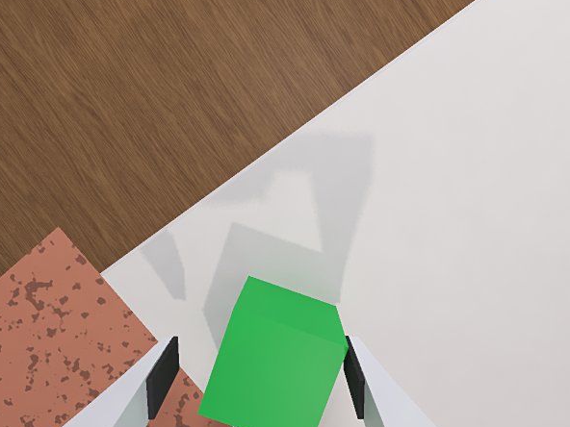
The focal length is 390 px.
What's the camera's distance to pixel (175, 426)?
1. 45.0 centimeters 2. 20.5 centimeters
2. 20.5 centimeters
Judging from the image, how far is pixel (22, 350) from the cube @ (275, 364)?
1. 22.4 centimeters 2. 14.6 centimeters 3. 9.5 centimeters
2. 14.6 centimeters
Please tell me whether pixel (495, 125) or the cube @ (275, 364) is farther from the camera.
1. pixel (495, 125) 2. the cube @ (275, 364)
1. pixel (495, 125)
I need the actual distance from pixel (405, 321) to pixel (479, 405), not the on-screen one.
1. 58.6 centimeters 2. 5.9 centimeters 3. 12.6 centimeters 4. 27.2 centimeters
2. 5.9 centimeters
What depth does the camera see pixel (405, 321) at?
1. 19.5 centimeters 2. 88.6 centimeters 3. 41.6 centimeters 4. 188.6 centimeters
1. 19.5 centimeters
